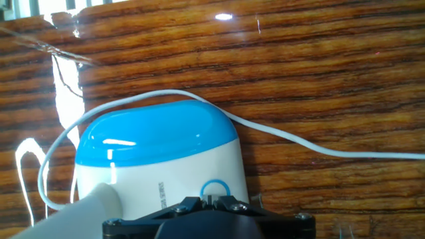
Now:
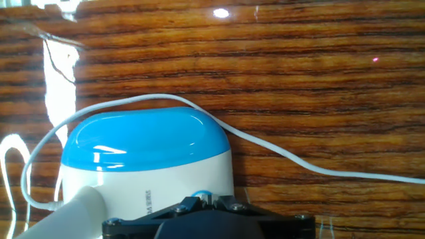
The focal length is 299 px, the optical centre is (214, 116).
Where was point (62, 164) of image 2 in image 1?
[76, 165]
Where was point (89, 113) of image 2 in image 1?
[100, 113]
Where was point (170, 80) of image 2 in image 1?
[175, 76]
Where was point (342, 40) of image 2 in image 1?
[339, 24]
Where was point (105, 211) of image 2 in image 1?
[121, 207]
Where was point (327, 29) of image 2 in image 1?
[324, 14]
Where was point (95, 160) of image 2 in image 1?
[109, 157]
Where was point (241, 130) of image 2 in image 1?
[248, 119]
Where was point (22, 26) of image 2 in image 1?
[31, 36]
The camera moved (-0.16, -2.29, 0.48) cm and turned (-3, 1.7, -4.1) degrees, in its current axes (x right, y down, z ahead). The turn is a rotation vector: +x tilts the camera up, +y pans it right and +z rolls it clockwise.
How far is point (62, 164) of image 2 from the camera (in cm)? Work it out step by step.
Same point in image 1: (76, 165)
Lens distortion: small
Corrected for the turn = (76, 165) rotated by (3, -1.7, 4.1) degrees = (63, 139)
Shift in y = 139 - 164 = -25 px
Pixels from centre = 139 - 116 = 23 px
Depth = (focal length · move down - pixels from centre · move ahead) / shift = (299 · (-2.29) - 23 · 0.48) / (-25) = (-684.71 - 11.04) / (-25) = -695.75 / (-25) = 27.8 cm
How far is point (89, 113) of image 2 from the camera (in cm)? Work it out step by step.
Same point in image 1: (100, 113)
Lens distortion: small
Corrected for the turn = (100, 113) rotated by (3, -1.7, 4.1) degrees = (90, 89)
Shift in y = 89 - 113 = -24 px
Pixels from centre = 89 - 116 = -27 px
Depth = (focal length · move down - pixels from centre · move ahead) / shift = (299 · (-2.29) - (-27) · 0.48) / (-24) = (-684.71 - (-12.96)) / (-24) = -671.75 / (-24) = 28.0 cm
